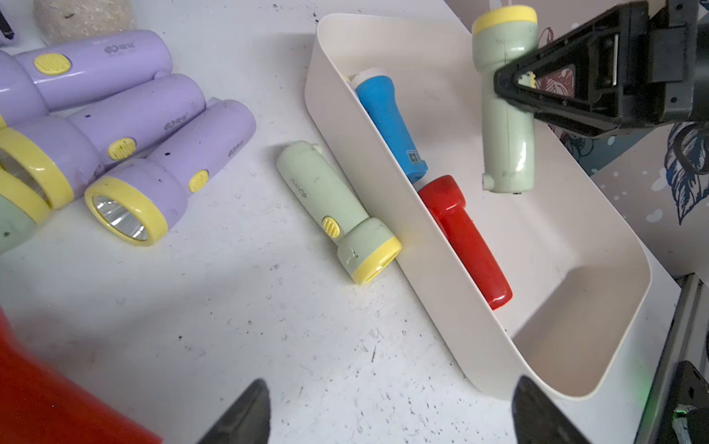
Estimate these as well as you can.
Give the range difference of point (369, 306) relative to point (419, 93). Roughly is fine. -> -17cm
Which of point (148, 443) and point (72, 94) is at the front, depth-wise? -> point (148, 443)
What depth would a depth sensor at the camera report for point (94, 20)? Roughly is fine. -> 25cm
